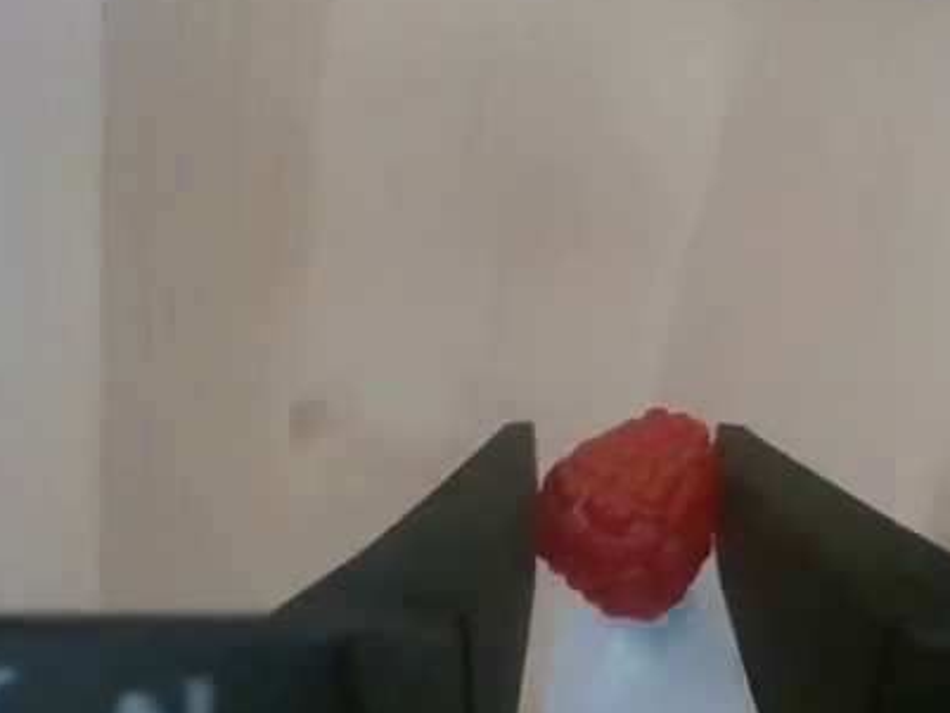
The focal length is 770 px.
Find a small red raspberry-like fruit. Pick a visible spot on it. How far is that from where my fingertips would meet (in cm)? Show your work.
Where the fingertips would meet: at (628, 480), depth ≈ 10.9 cm
Small red raspberry-like fruit: at (626, 508), depth ≈ 9.1 cm
Forward = object depth - fingertip depth = 9.1 - 10.9 = -1.8 cm
Right of the fingertips ≈ -0.2 cm
Down from the fingertips ≈ 0.0 cm
Total distance = sqrt(forward^2 + right^2 + down^2) = sqrt((-1.8)^2 + (-0.2)^2 + 0.0^2) = 1.8 cm
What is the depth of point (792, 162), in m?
0.19
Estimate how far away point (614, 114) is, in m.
0.18
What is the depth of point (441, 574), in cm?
6.7
